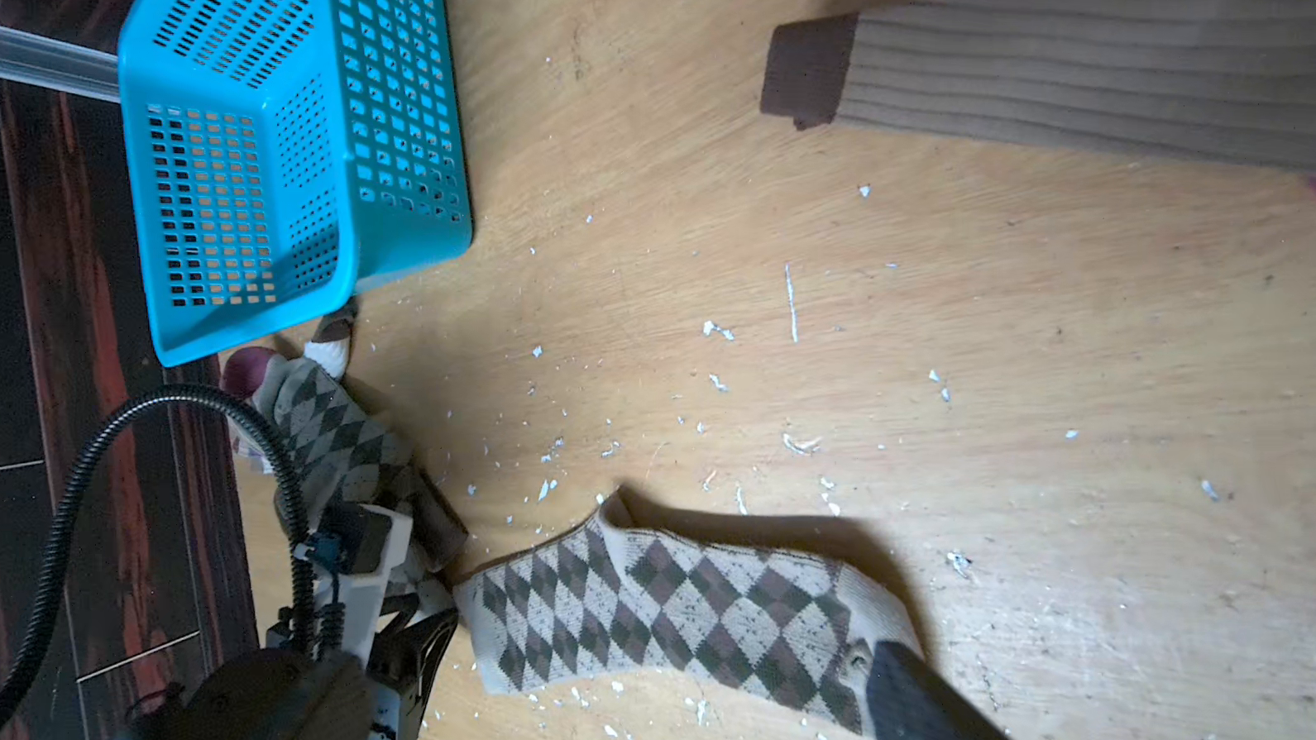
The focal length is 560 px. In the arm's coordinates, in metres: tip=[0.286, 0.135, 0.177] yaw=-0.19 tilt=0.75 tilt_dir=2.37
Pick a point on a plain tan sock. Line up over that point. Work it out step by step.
Plain tan sock: pixel (1107, 68)
Where the gripper would land: (860, 469)
Error right in the image ≈ 0.068 m
Error up in the image ≈ 0.130 m
Image right, in the arm's axes = (cos(yaw), sin(yaw)) = (cos(-0.19), sin(-0.19)) = (0.982, -0.189)
Image up, in the arm's axes = (-sin(yaw), cos(yaw)) = (0.189, 0.982)
Move = error right * image right + error up * image up = 0.068 * (0.982, -0.189) + 0.130 * (0.189, 0.982) = (0.091, 0.115) m
New position = tip + move = (0.286, 0.135) + (0.091, 0.115) = (0.377, 0.250) m
Distance to move = sqrt(0.091^2 + 0.115^2) = 0.147 m
Already lined up (within 0.02 m)? 0.147 >= 0.02, so no
